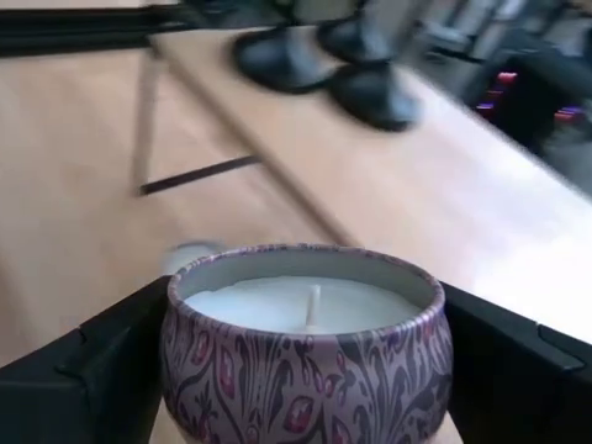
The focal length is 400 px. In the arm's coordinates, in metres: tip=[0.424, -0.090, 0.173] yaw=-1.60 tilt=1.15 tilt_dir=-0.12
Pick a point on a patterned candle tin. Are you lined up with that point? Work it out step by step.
Patterned candle tin: pixel (302, 339)
Where the gripper would land if lowered straight down: (303, 291)
Error right in the image ≈ -0.011 m
Error up in the image ≈ -0.032 m
Image right, in the arm's axes = (cos(yaw), sin(yaw)) = (cos(-1.60), sin(-1.60)) = (-0.029, -1.000)
Image up, in the arm's axes = (-sin(yaw), cos(yaw)) = (1.000, -0.029)
Move = error right × image right + error up × image up = -0.011 × (-0.029, -1.000) + (-0.032) × (1.000, -0.029) = (-0.032, 0.012) m
Target = tip + move = (0.424, -0.090) + (-0.032, 0.012) = (0.392, -0.078) m
Distance to move = √((-0.032)² + 0.012²) = 0.034 m
Lined up (within 0.02 m)? 0.034 ≥ 0.02, so no
